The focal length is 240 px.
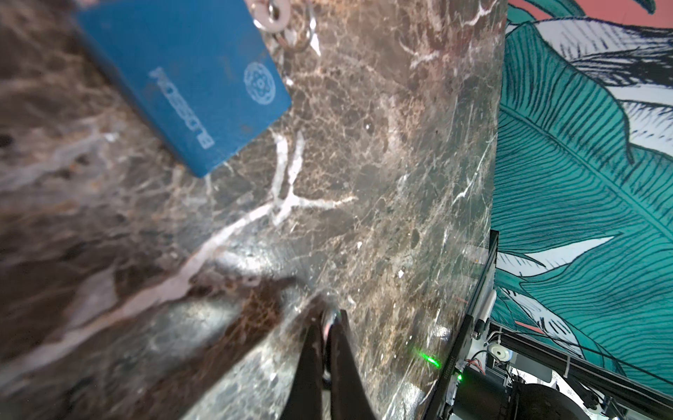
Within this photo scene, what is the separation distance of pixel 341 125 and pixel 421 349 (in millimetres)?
246

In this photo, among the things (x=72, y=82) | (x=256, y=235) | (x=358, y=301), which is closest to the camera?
(x=72, y=82)

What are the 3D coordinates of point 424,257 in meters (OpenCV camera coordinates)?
(0.088, 0.047, 0.218)

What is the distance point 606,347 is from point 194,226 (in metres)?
0.781

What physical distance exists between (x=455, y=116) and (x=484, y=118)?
11.2 centimetres

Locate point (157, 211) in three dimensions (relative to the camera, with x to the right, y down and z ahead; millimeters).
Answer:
(-47, 2, 65)

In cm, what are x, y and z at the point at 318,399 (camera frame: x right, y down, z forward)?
(-0.3, 4.7, 6.0)

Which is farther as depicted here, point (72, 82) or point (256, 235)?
point (256, 235)

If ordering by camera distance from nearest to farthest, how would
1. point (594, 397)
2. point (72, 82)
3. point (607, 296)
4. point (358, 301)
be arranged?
point (72, 82) → point (358, 301) → point (607, 296) → point (594, 397)

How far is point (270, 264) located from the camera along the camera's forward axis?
0.309 feet

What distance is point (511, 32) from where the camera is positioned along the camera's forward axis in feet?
1.193

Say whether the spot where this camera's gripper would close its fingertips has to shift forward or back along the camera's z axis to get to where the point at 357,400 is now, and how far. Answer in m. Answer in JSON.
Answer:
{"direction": "back", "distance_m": 0.034}

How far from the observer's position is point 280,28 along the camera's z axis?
0.083m

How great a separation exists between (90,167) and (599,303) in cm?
72.1

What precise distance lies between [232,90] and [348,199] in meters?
0.077

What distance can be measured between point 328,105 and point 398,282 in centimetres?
13.8

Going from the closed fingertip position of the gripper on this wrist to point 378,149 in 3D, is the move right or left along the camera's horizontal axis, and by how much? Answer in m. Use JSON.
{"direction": "right", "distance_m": 0.029}

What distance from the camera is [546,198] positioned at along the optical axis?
1.408 feet

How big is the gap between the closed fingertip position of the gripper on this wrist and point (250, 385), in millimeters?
37

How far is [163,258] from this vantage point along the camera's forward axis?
67mm

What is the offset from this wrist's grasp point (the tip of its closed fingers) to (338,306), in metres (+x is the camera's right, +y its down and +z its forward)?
(0.006, 0.003, 0.038)

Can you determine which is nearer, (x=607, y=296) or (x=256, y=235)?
(x=256, y=235)

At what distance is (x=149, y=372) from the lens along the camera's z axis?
6.9cm

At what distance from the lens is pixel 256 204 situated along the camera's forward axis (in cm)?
8.6

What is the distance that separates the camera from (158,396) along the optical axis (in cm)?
7.2

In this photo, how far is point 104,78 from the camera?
0.054 m

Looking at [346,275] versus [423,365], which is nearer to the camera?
[346,275]
